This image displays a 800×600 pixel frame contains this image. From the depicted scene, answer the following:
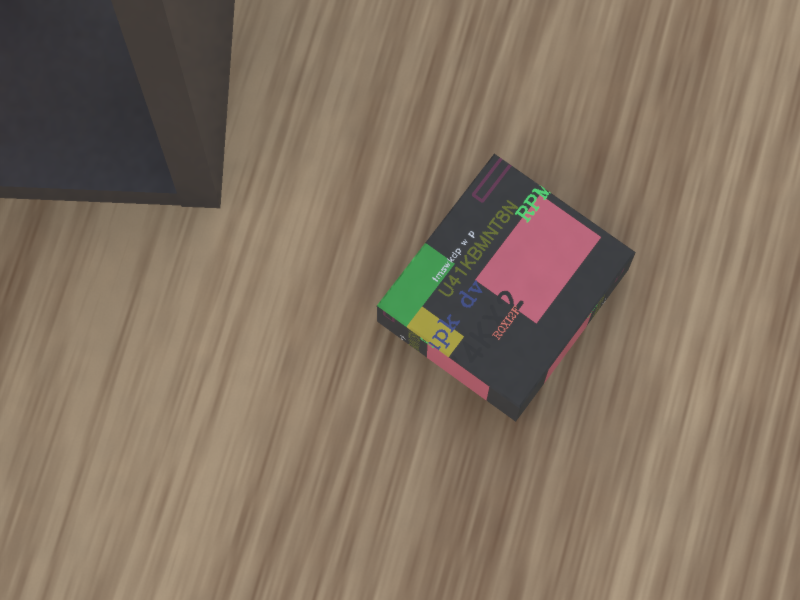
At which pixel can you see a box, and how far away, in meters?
(504,286), 0.807 meters

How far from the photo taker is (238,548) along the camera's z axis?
2.648 feet

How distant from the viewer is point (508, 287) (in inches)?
31.75

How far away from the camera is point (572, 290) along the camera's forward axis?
0.806 meters

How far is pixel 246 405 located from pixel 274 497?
1.58 inches

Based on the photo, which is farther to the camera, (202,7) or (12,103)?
(12,103)

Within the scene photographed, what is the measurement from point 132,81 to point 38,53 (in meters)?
0.042

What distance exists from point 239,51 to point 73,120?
79mm

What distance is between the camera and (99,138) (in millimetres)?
835

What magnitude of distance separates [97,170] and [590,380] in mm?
223

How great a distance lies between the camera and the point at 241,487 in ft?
2.669

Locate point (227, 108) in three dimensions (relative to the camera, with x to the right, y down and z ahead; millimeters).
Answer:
(-74, -82, 856)

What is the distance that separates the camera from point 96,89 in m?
0.841

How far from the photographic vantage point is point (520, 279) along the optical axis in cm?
80.7

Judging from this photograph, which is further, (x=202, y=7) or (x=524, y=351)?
(x=524, y=351)

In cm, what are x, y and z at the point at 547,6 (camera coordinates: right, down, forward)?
(6.4, -12.8, 86.9)

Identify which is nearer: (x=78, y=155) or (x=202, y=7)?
(x=202, y=7)

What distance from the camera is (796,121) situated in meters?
0.855
